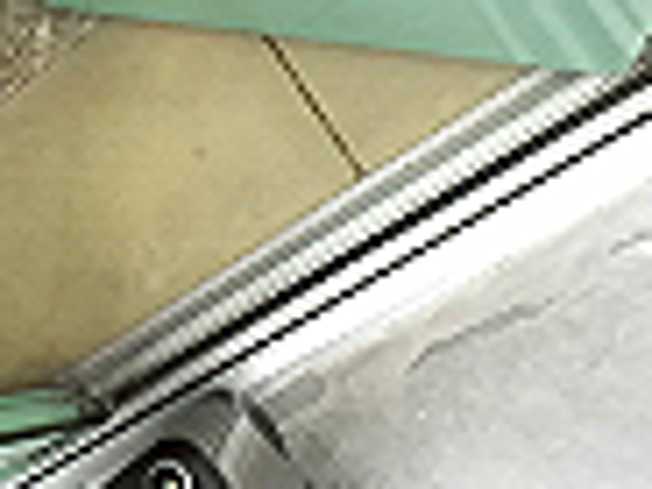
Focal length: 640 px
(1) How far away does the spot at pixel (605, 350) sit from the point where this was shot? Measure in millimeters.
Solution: About 942 millimeters
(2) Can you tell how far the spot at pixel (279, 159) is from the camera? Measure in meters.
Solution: About 1.025 meters
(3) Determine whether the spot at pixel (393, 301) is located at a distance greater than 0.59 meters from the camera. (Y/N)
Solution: Y
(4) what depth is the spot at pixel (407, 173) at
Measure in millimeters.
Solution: About 1020 millimeters
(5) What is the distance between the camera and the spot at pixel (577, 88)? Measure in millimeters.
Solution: About 938 millimeters
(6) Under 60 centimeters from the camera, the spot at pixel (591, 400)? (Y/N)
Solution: N
